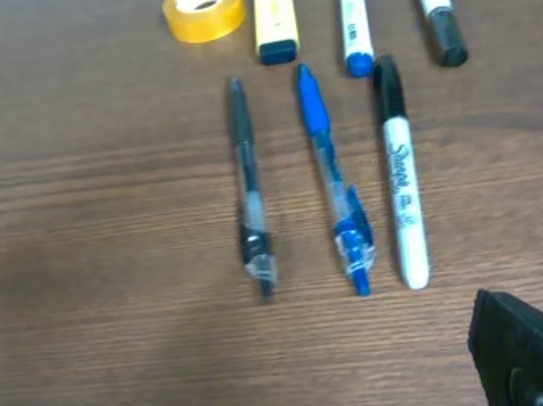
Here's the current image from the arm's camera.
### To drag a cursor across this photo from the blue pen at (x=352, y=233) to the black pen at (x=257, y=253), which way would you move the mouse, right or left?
left

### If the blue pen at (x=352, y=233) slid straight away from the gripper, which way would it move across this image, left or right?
right

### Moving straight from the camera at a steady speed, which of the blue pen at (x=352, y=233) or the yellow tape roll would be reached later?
the yellow tape roll

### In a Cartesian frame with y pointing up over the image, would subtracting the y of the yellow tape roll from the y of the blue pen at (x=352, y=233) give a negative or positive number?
negative

